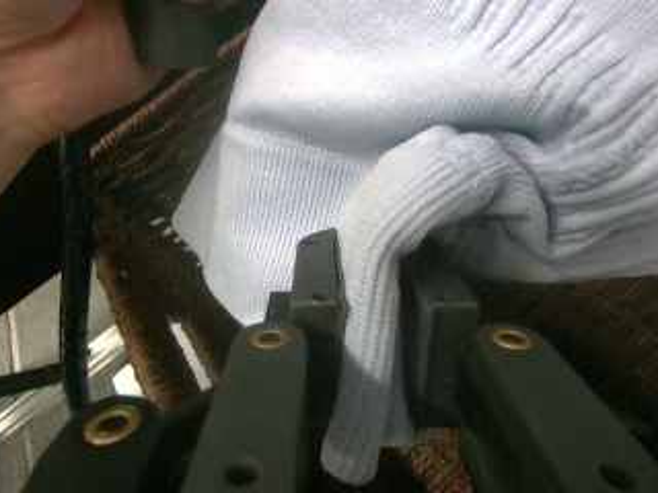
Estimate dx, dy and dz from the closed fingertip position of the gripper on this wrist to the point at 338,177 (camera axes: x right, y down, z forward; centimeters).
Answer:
(-0.4, -2.4, 0.1)

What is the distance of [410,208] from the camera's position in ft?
0.27

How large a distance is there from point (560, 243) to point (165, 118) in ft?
0.66

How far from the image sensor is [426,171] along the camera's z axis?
85 millimetres

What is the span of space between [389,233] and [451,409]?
0.03m

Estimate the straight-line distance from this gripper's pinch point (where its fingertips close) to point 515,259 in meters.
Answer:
0.04

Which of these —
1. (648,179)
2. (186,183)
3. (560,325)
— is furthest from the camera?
(186,183)

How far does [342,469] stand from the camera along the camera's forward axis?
8.1 cm

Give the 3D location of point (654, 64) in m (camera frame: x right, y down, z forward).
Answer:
(0.066, -0.037, 0.091)

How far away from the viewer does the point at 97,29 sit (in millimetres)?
108

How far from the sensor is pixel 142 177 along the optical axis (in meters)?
0.24

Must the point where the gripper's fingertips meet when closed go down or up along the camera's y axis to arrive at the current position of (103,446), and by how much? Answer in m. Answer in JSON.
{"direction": "down", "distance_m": 0.018}

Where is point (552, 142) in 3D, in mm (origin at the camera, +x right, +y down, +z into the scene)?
(47, -22, 95)

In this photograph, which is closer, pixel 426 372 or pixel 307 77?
pixel 426 372

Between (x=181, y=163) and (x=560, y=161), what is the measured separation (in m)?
0.21

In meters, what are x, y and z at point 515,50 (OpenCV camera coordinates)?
(0.038, -0.040, 0.092)

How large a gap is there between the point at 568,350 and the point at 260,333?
18.5 centimetres

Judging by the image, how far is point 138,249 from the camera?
0.729ft

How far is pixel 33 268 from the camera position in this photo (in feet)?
3.56

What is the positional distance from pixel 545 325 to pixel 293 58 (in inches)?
6.94

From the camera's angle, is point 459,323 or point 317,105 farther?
point 317,105

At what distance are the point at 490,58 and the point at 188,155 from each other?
7.63 inches

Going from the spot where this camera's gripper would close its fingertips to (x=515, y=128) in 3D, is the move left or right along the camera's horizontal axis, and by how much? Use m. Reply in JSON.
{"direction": "right", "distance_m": 0.033}

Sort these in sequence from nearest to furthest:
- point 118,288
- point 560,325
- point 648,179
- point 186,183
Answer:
point 648,179 < point 118,288 < point 560,325 < point 186,183

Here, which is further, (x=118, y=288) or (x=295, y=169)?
(x=118, y=288)

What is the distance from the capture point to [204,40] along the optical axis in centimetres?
11.9

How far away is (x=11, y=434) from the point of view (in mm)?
1123
